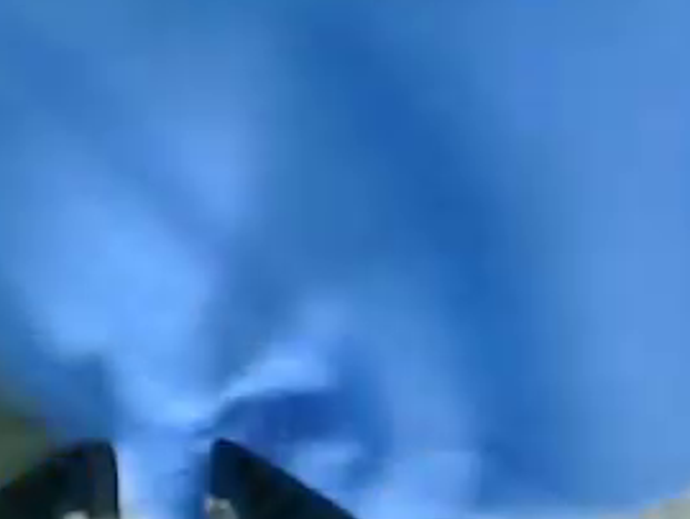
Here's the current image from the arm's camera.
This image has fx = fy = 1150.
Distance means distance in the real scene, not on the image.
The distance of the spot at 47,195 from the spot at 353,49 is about 3.7 cm.
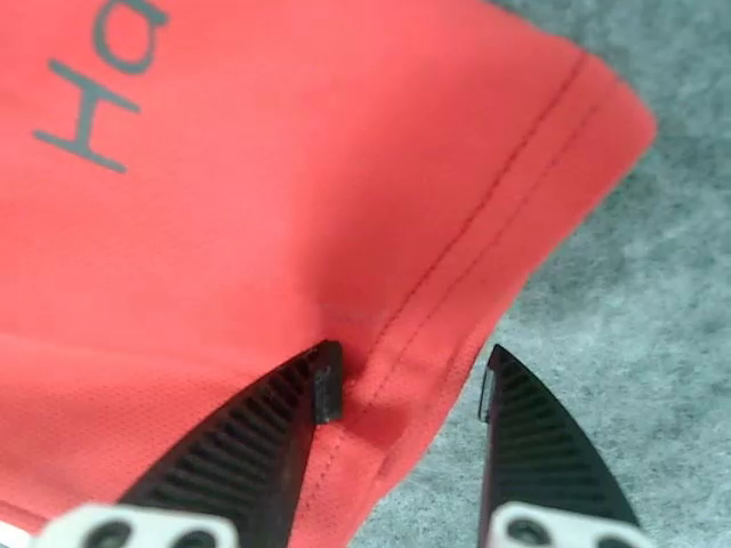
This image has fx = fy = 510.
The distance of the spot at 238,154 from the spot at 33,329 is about 7.6 cm.
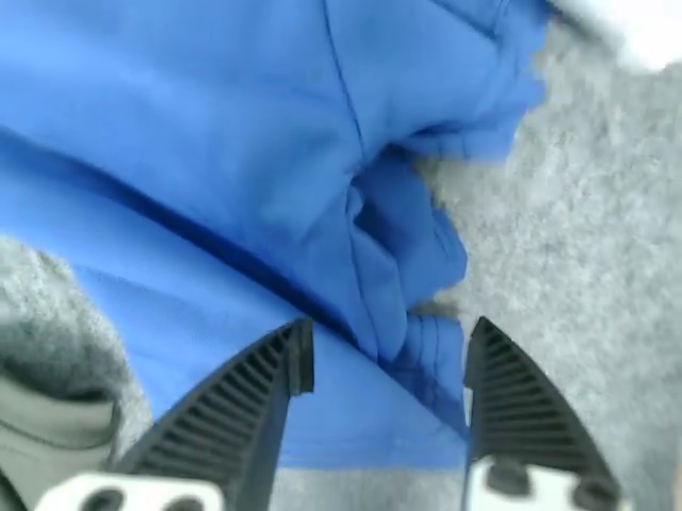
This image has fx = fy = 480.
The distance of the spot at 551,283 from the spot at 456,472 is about 9.3 cm.
